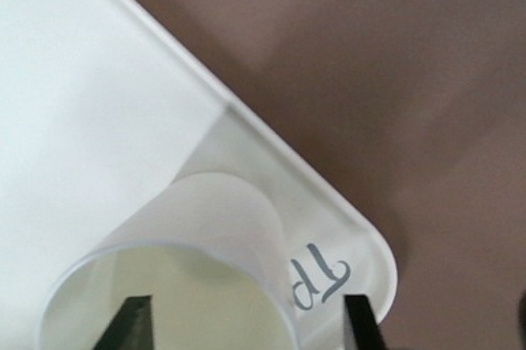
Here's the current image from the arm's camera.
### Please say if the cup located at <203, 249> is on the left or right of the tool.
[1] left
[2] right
1

